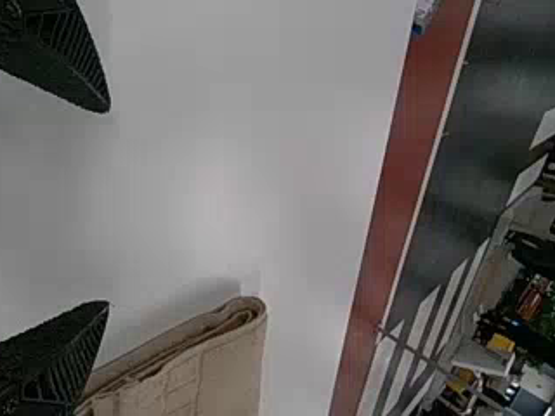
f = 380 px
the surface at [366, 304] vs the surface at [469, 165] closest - The surface at [366, 304].
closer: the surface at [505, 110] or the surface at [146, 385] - The surface at [146, 385].
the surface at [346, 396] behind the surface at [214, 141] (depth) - 10.8 ft.
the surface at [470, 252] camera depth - 17.1 ft.
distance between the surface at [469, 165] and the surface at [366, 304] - 5.7 ft.
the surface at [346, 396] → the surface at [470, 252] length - 9.3 ft.
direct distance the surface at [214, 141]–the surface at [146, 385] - 0.6 ft.
